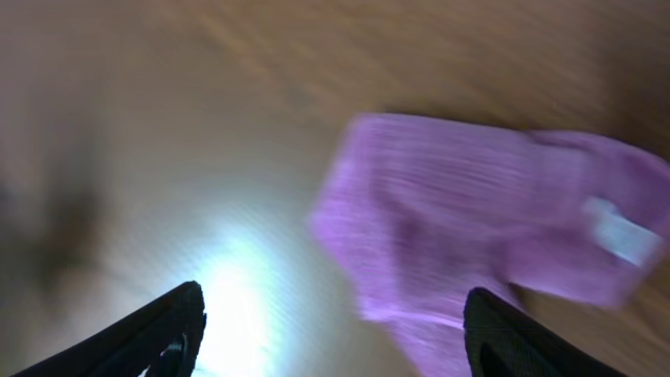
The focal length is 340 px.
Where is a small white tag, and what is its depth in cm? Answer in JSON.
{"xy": [623, 233], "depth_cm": 20.2}
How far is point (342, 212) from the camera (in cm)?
22.5
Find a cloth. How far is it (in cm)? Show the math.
Location: (472, 209)
Endpoints: (317, 235), (652, 269)
Apparent span = √((652 − 317)² + (269 − 235)²) = 337 px
True span ≈ 20.2 cm
Depth = focal length × true span / apparent span = 340 × 20.2 / 337 = 20.4 cm
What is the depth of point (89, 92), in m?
0.273
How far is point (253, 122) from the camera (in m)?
0.247
